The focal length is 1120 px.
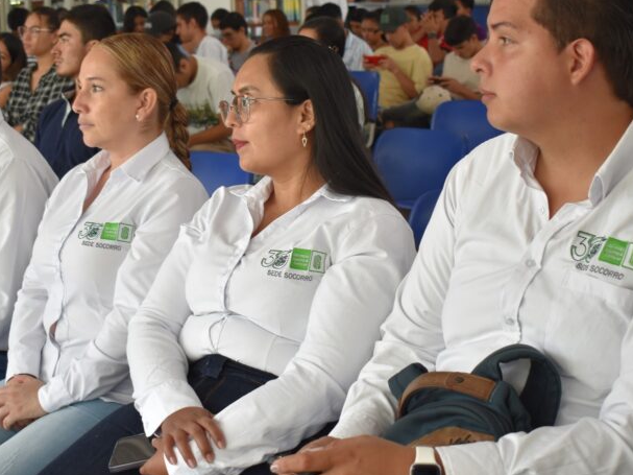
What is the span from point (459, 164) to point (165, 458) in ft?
2.42

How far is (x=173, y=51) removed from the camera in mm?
5937

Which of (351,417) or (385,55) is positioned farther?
(385,55)

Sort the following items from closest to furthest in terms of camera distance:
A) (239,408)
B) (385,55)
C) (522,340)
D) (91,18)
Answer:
(522,340), (239,408), (91,18), (385,55)

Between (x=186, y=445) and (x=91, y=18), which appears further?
(x=91, y=18)

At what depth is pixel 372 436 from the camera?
1573 mm

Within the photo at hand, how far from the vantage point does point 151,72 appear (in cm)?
269

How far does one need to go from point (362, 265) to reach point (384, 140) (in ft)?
9.06

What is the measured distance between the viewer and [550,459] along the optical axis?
1512 millimetres

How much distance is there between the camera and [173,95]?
2763 mm

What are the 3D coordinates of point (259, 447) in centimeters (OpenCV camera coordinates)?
(-10, 37, 199)

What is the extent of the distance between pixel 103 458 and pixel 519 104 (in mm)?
1039

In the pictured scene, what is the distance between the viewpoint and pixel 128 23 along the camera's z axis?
836cm

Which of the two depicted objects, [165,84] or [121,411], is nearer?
[121,411]

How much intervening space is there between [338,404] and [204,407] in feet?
0.89

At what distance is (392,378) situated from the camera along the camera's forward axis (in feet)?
5.98

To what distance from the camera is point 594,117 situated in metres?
1.72

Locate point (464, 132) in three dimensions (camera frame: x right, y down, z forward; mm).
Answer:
(688, -490, 5259)

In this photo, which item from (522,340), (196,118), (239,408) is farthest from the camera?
(196,118)

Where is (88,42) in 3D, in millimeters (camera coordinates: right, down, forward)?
(-963, -823, 4688)

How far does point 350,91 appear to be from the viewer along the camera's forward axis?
230 cm

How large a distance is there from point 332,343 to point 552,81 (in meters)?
0.65

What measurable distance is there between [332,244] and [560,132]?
0.59m
